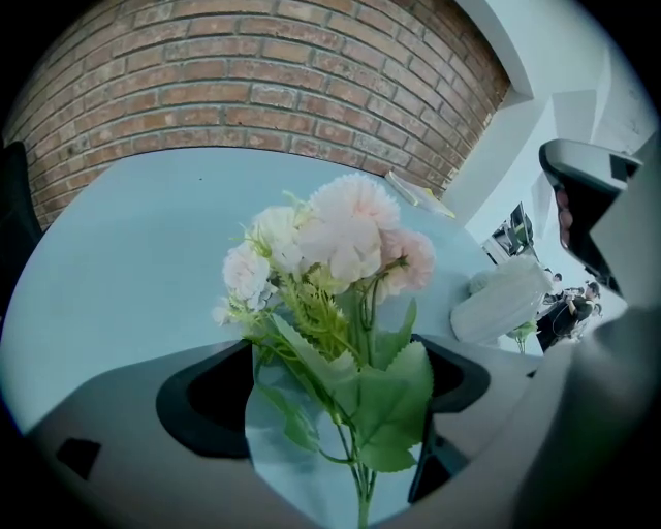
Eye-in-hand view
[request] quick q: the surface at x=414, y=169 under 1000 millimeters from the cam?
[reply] yes
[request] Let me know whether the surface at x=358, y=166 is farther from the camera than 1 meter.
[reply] no
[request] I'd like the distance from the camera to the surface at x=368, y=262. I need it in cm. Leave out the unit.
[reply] 9.2
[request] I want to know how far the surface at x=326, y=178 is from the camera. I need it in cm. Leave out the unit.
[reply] 33.0
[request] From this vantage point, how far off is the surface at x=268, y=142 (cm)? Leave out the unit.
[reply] 33.9
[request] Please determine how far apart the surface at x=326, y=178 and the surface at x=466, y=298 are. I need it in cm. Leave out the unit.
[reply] 36.4
